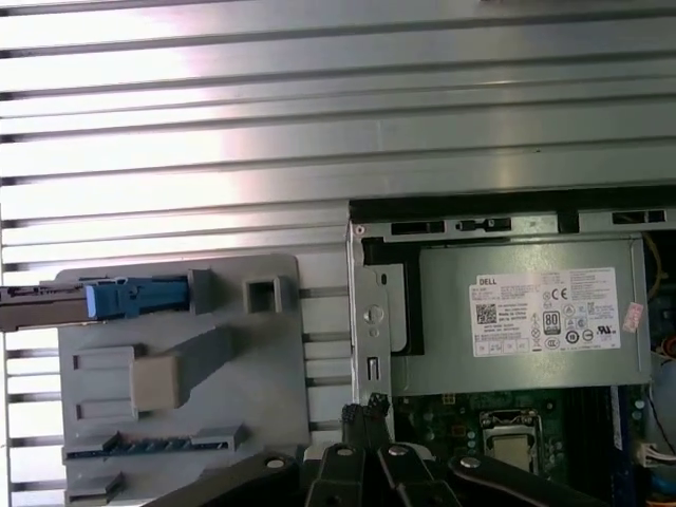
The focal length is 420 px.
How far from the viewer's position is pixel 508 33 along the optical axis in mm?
380

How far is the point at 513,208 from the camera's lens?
0.678 feet

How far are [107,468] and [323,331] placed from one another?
225 mm

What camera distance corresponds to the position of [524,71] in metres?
0.379

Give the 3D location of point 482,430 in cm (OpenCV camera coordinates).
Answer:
(12.1, 14.5, 34.9)

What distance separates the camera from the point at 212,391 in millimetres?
367

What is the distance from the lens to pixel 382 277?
20.5cm

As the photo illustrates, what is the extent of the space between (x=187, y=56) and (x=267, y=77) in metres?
0.077

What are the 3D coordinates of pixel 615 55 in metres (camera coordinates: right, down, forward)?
(0.254, -0.186, 0.378)

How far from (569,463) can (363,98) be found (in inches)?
14.33

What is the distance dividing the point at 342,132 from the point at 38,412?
37.5 centimetres

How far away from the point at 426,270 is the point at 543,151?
9.35 inches

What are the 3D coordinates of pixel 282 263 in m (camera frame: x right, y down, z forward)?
(-0.049, 0.005, 0.373)

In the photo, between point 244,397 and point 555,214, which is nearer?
point 555,214

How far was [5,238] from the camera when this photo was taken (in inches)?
14.95

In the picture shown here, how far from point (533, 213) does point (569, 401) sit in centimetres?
22.7

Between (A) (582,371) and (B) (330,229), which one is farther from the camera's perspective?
(B) (330,229)

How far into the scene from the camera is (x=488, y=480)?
0.100 metres

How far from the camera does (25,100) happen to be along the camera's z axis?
385mm

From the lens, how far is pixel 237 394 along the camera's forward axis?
0.367 m
